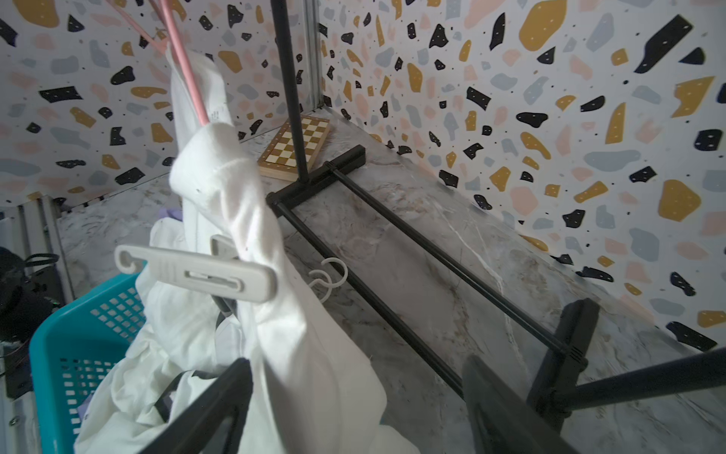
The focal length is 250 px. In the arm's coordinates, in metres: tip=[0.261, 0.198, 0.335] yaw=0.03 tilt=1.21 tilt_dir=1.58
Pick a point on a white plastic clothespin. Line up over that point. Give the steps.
White plastic clothespin: pixel (238, 273)
Spot straight below the gripper: (342, 445)
Error right in the image ≈ -0.046 m
Error up in the image ≈ 0.024 m
Image right, in the arm's axes = (cos(yaw), sin(yaw)) = (cos(0.03), sin(0.03)) = (1.000, 0.030)
Image up, in the arm's axes = (-sin(yaw), cos(yaw)) = (-0.030, 1.000)
Move = error right × image right + error up × image up = -0.046 × (1.000, 0.030) + 0.024 × (-0.030, 1.000) = (-0.047, 0.023) m
New position = tip + move = (0.261, 0.198) + (-0.047, 0.023) = (0.214, 0.221) m
Length of the move = √((-0.047)² + 0.023²) = 0.052 m
Lined up to begin with (within 0.02 m)? 0.052 ≥ 0.02, so no
